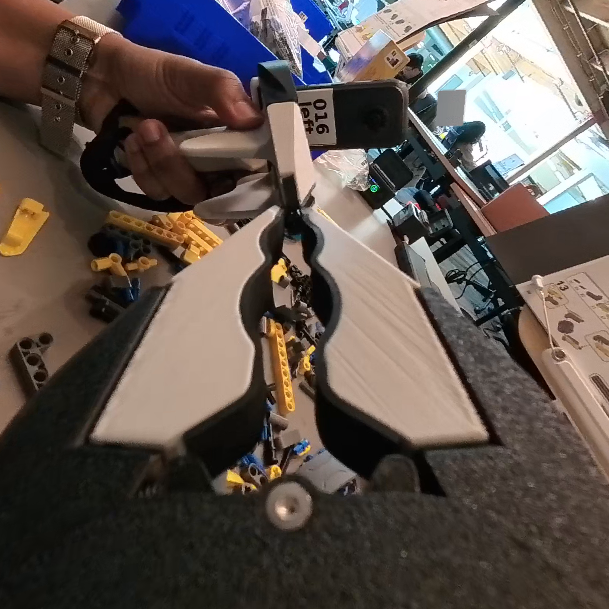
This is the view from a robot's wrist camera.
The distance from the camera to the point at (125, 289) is 24 centimeters.
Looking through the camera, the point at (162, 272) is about 27 centimeters away.
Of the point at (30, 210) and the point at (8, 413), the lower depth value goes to the point at (8, 413).
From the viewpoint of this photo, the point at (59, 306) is 21 centimeters away.
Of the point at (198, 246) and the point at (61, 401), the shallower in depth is the point at (61, 401).
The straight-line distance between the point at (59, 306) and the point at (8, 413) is 6 centimeters.
